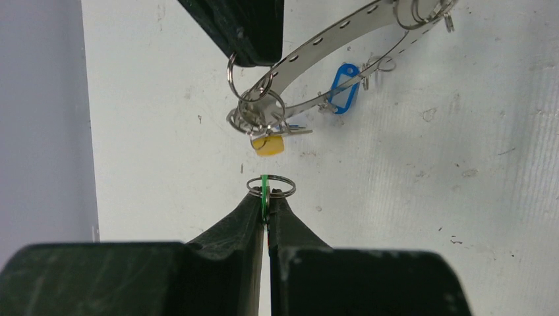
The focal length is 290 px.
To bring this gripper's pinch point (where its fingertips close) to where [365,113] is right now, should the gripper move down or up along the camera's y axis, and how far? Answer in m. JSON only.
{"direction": "up", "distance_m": 0.063}

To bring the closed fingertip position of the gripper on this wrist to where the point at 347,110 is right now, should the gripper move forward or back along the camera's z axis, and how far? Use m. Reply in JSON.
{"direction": "forward", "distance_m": 0.130}

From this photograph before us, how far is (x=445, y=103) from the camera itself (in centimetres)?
23.6

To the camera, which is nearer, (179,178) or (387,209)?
(387,209)

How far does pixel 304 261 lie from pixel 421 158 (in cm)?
25.3

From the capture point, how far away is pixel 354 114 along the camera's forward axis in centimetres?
27.7

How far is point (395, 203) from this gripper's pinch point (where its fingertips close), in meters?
0.169

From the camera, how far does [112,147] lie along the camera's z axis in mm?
502

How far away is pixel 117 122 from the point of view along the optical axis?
482 mm

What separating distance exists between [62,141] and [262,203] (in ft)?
1.910

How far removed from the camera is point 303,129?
30.0cm

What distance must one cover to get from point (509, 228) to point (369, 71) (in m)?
0.174

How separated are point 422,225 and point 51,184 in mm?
622

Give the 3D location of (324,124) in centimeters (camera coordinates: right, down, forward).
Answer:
(4.8, -3.9, 29.4)

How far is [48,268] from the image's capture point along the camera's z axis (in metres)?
0.032

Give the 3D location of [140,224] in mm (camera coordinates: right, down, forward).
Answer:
(-240, 110, 493)

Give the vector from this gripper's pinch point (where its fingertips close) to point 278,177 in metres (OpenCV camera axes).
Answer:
(0.006, 0.001, 0.175)

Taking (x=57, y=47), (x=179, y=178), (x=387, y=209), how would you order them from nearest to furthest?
(x=387, y=209) < (x=179, y=178) < (x=57, y=47)

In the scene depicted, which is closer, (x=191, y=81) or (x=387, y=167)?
(x=387, y=167)

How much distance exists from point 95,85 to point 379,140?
492 millimetres

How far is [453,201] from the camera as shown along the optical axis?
0.245 m

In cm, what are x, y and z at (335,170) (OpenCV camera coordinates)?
(6.0, 0.9, 29.5)

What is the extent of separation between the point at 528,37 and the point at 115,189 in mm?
586

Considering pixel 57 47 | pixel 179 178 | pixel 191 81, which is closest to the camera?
pixel 191 81

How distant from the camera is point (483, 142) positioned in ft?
0.746

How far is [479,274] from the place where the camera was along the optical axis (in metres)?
0.243

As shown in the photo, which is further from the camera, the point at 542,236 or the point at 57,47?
the point at 57,47
